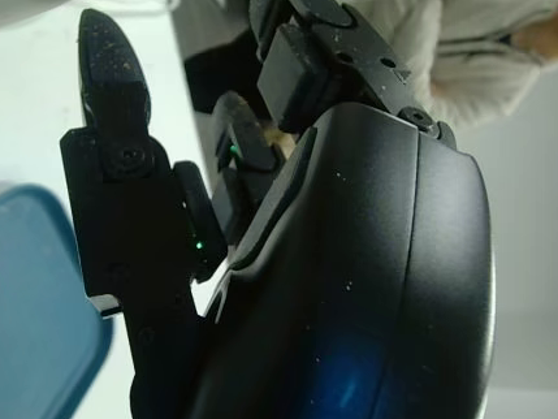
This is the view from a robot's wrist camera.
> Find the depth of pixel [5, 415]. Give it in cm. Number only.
20.7
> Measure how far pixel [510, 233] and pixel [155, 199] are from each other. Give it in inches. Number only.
142.1
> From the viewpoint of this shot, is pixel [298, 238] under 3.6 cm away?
No
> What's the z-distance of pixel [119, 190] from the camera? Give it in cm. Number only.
7.3
